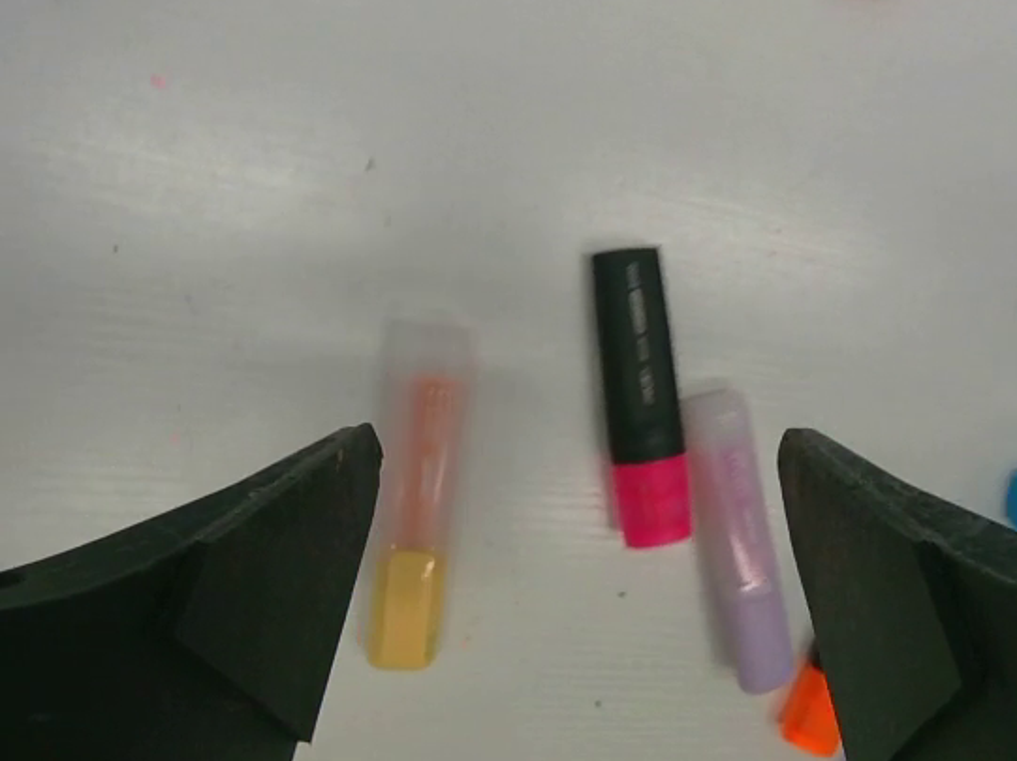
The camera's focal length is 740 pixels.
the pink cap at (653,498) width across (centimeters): 2.8
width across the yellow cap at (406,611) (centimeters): 2.2
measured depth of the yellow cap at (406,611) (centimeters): 24.2
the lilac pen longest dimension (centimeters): 12.1
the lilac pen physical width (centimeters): 2.8
